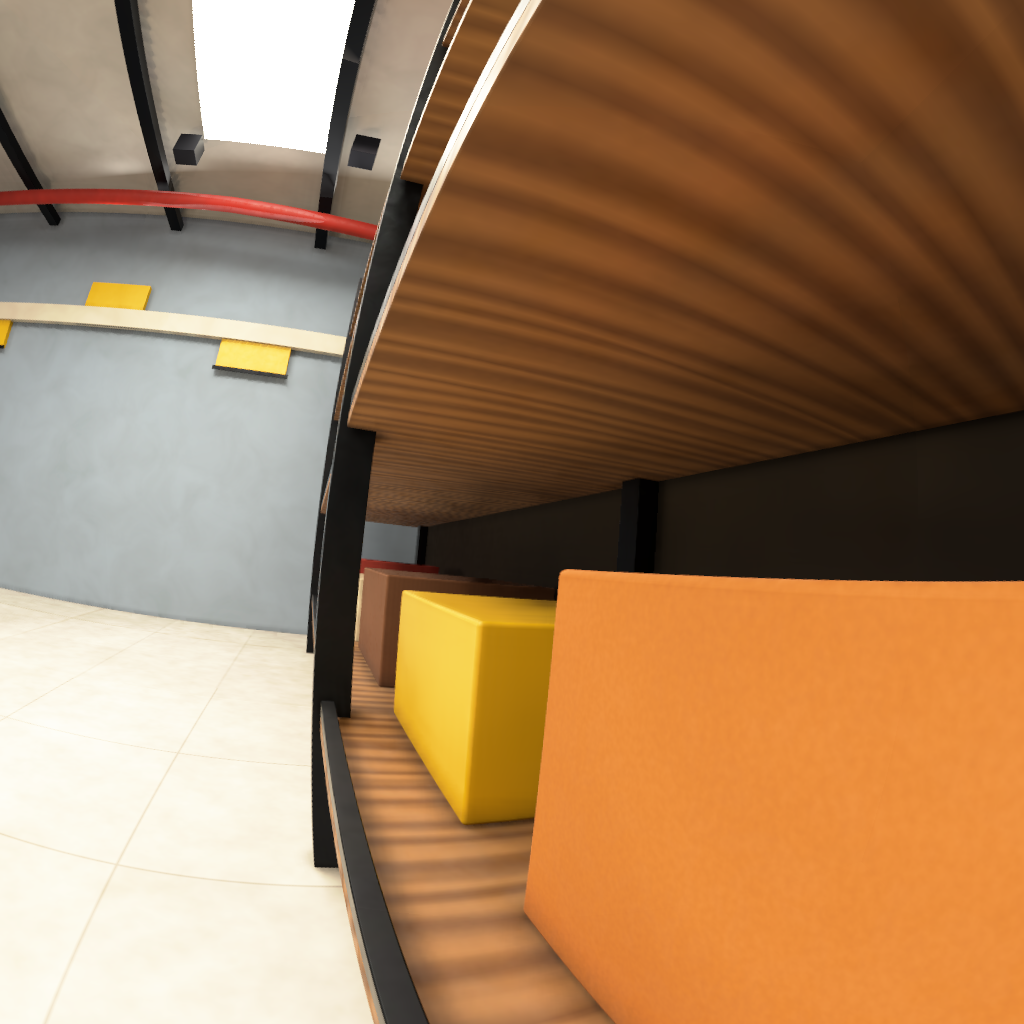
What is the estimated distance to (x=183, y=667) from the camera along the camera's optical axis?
6.556ft

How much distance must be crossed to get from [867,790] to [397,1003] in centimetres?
27.6

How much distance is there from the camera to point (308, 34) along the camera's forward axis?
1.72m

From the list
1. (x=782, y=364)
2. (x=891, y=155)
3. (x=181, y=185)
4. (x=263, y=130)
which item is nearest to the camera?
(x=891, y=155)

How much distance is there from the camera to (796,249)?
28.2 cm

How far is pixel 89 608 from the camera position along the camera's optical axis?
9.050 ft

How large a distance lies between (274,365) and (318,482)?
95.4cm

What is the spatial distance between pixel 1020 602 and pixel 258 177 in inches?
166.50

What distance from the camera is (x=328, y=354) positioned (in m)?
3.65

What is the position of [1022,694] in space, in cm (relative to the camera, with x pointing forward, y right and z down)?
(9.1, 14.8, 5.3)

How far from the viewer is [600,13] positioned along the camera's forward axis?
14.1 cm

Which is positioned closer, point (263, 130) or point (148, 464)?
point (263, 130)

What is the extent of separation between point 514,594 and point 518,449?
418mm

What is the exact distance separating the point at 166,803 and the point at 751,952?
48.32 inches

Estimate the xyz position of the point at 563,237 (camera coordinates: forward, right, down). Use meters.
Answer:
(0.318, 0.035, -0.187)

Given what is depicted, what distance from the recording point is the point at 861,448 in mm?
655

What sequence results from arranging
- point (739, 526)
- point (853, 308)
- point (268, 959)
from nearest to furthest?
1. point (853, 308)
2. point (268, 959)
3. point (739, 526)

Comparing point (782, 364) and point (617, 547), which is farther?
point (617, 547)

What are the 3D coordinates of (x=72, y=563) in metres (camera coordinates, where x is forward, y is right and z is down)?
(2.821, -3.224, 0.378)

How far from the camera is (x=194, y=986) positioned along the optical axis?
0.39 m

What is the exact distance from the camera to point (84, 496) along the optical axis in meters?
2.89

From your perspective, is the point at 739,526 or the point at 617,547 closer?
the point at 739,526

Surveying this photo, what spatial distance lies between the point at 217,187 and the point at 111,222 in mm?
1164
